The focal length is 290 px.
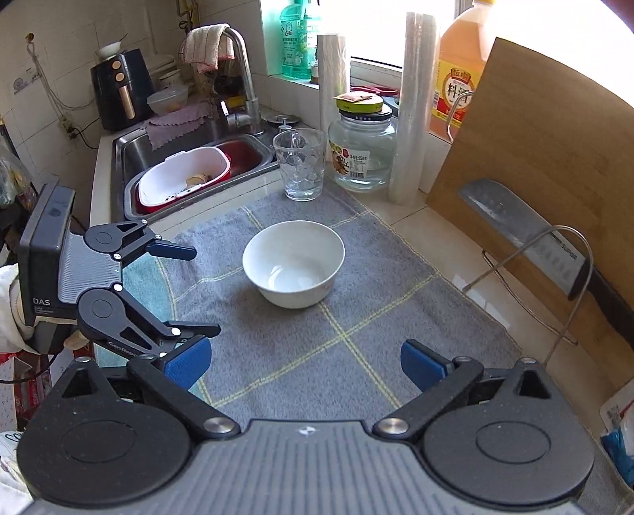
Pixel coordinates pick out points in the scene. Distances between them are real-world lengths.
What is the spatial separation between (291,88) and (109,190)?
0.519 meters

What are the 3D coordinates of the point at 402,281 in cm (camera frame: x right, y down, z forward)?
(11.6, 1.2, 34.3)

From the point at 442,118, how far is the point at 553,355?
0.365 m

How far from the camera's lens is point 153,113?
0.891 m

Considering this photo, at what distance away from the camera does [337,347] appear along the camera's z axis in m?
0.297

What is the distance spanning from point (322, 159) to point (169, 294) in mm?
287

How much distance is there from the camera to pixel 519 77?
0.694 ft

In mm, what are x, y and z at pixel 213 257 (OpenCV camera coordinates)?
(-124, -19, 390)

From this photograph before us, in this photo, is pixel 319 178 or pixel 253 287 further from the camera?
pixel 319 178

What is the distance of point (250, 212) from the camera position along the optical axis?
1.464 ft

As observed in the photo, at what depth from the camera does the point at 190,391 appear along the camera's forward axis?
0.270m

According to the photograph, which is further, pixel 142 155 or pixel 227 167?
pixel 142 155

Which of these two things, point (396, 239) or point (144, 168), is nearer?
point (396, 239)

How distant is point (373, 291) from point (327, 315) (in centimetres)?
6.3

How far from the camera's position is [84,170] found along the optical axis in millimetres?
1392

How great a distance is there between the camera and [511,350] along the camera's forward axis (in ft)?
0.889

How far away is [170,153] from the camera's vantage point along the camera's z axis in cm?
86.5

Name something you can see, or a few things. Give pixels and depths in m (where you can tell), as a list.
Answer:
- grey checked towel (356, 317): 0.318 m
- glass jar (363, 150)
- white strainer basket (182, 182): 0.639 m
- lone white bowl (293, 263): 0.366 m
- glass mug (300, 166)
- sink (251, 153): 0.614 m
